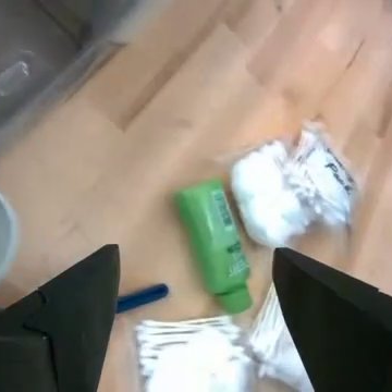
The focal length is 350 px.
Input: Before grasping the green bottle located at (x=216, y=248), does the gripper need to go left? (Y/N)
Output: N.
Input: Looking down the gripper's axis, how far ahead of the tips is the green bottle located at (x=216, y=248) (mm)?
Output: 126 mm.
